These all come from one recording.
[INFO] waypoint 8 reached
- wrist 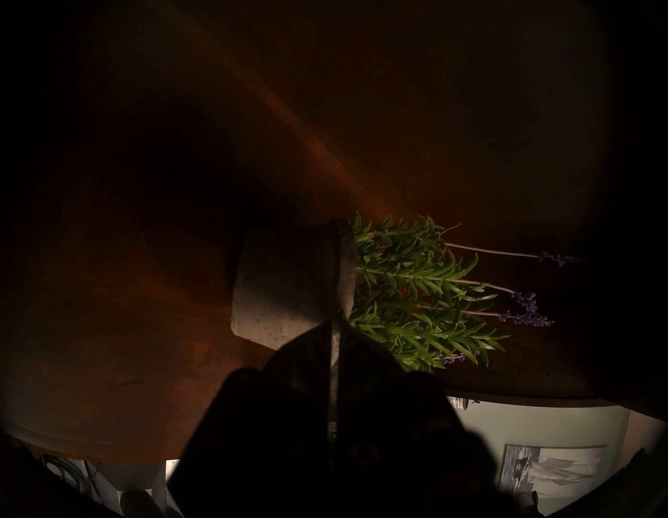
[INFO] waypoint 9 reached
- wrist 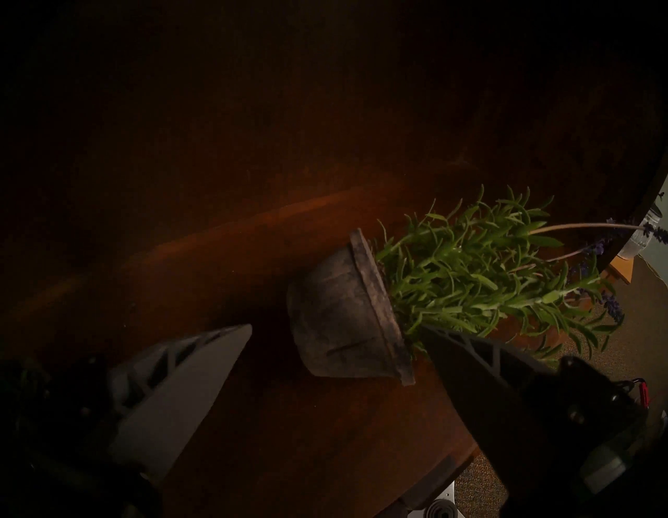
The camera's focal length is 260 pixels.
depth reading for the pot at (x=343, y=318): 11.1 cm
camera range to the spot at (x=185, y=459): 13.1 cm
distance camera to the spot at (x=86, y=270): 21.0 cm
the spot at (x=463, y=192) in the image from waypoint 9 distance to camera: 38.7 cm
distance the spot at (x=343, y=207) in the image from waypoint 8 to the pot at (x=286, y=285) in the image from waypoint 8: 19.4 cm
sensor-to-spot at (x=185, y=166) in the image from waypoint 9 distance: 21.3 cm
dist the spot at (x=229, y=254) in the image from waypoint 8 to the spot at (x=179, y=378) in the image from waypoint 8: 8.7 cm
